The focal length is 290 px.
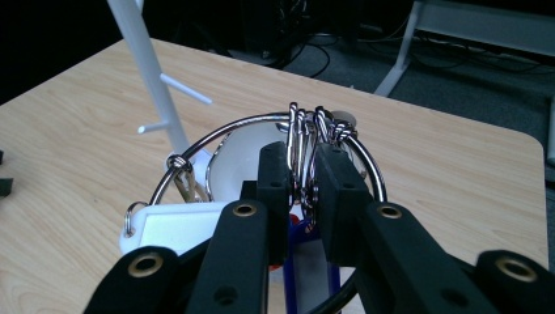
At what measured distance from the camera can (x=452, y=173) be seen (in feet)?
1.119

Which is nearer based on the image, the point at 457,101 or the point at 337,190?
the point at 337,190

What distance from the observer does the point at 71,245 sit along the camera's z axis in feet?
1.021

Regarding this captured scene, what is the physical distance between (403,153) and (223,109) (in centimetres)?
27.4

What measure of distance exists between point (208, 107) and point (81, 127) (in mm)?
202

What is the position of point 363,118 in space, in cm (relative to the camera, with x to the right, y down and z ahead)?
(12.6, -5.6, 41.6)

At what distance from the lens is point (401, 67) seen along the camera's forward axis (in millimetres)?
1553

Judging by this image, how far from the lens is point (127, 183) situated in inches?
14.32

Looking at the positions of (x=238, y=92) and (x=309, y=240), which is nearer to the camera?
(x=309, y=240)

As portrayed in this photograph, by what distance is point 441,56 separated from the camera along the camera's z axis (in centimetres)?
167.2

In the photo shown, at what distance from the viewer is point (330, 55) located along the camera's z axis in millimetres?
1776

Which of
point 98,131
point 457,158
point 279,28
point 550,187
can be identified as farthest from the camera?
point 279,28

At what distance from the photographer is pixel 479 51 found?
1650 millimetres

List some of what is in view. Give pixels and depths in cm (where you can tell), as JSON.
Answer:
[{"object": "large key ring", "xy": [258, 118]}, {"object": "blue tag", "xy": [305, 266]}, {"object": "white peg stand", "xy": [140, 41], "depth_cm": 24.4}, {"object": "white tag", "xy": [172, 228]}, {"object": "shiny metal bowl", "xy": [241, 155]}]

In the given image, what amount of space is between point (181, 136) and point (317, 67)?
4.959 feet

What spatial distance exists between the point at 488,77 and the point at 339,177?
1.869 metres

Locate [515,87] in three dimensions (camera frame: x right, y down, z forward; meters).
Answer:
(1.223, -0.359, 1.451)

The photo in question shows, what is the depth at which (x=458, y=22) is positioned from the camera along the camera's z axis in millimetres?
1307
